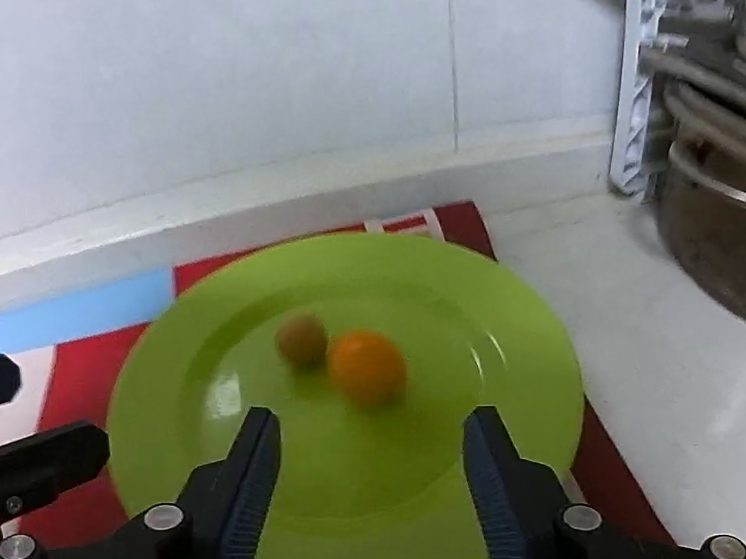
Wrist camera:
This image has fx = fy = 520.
If I drew a straight line from the green plate located at (370,522) to the orange located at (365,364), how long would it be?
(A) 3.6 cm
(B) 25.1 cm
(C) 6.9 cm
(D) 13.1 cm
C

is the orange located at (365,364) thinner than 5 cm across
(A) Yes
(B) No
A

Range to the orange located at (365,364)?
(A) 3.0 cm
(B) 22.2 cm
(C) 11.4 cm
(D) 5.9 cm
B

